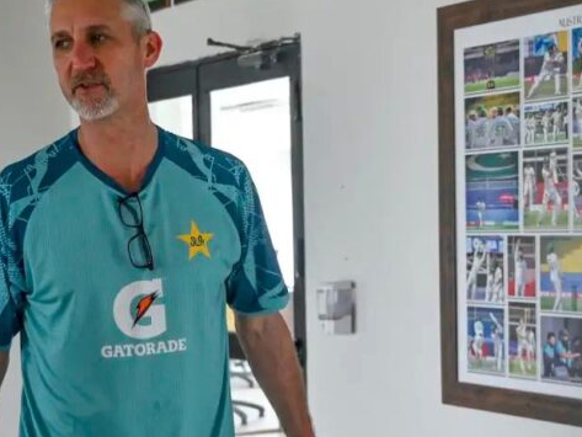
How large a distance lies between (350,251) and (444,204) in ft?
1.30

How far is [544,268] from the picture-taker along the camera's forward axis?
2.18 metres

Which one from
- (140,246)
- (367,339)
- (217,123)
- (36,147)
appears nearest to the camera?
(140,246)

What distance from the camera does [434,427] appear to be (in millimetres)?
2464

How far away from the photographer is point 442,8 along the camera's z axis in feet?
7.94

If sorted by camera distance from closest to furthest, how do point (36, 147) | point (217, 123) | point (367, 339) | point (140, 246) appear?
point (140, 246) < point (367, 339) < point (217, 123) < point (36, 147)

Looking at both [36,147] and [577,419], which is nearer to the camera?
[577,419]

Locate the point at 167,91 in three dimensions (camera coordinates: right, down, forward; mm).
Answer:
(-399, -412, 3519)

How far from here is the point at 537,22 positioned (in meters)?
2.19

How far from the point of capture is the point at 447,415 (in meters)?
2.43

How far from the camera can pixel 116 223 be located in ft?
5.33

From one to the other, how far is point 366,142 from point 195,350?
114 centimetres

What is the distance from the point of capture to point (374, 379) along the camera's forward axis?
2645mm

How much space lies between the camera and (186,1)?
3.40 metres

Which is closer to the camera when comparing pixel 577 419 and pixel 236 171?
pixel 236 171

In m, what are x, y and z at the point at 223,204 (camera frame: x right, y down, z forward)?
(-0.11, -0.02, 1.72)

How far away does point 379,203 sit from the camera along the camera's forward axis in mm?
2625

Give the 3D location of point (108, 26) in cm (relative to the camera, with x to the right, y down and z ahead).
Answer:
(-28, -29, 165)

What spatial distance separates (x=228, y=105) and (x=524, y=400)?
149 centimetres

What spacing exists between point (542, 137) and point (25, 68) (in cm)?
251

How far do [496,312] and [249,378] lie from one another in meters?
3.33

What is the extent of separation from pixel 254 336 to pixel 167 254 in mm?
253
